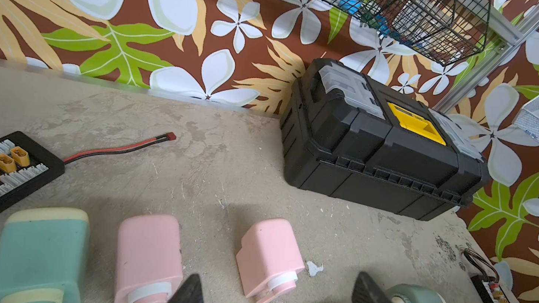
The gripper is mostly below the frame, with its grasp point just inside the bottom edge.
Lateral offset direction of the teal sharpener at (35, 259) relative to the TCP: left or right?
left
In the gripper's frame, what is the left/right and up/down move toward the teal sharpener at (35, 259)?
left: 189mm; down: 71mm
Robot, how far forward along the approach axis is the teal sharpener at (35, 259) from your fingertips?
roughly 72mm
